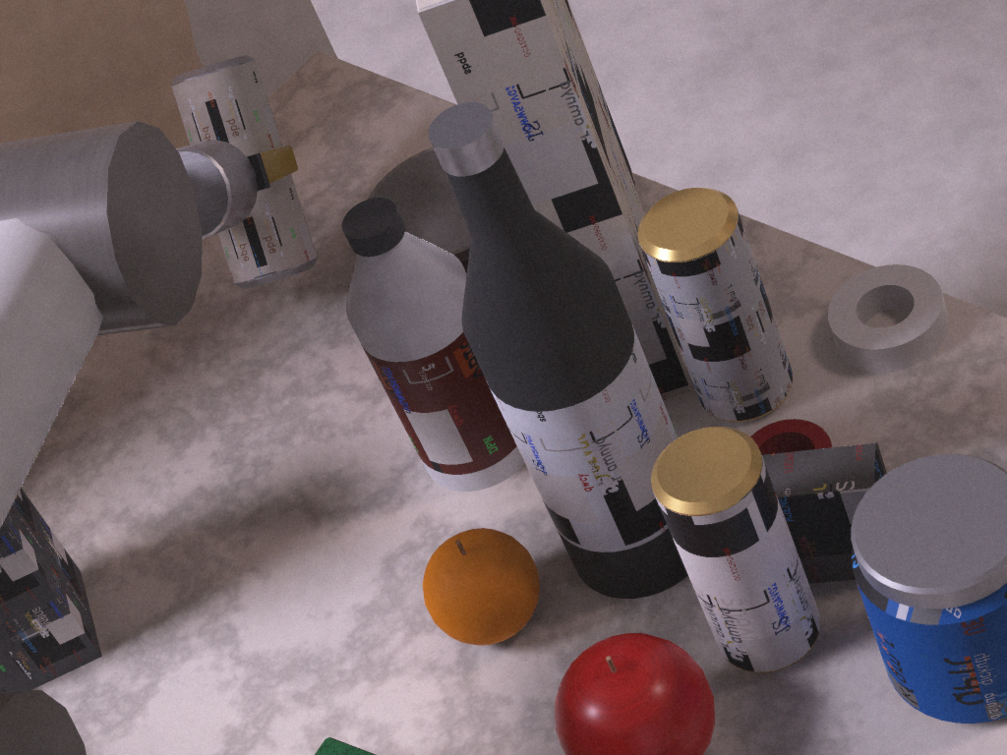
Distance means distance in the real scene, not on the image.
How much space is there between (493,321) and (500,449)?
8.29 inches

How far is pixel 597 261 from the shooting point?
1.124 metres

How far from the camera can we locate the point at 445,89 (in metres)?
2.591

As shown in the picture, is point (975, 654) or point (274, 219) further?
point (274, 219)

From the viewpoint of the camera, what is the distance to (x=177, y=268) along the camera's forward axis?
117.5 centimetres

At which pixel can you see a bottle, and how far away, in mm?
(561, 367), 1111 mm

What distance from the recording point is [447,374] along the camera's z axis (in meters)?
1.257

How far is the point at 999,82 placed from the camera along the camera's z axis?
2.322 meters

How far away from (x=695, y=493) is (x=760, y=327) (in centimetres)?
18.5

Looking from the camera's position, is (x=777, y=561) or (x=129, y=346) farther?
(x=129, y=346)

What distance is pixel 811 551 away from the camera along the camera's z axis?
118.5cm

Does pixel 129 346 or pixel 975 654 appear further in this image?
pixel 129 346

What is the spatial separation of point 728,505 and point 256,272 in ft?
1.446

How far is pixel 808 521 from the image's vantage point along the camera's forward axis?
1.168 meters

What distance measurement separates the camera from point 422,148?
1.541 meters

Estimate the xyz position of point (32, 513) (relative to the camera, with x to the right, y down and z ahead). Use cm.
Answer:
(-26.2, 7.6, 132.1)

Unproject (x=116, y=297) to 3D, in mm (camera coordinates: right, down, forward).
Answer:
(-183, -38, 1127)

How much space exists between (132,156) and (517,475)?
303 millimetres
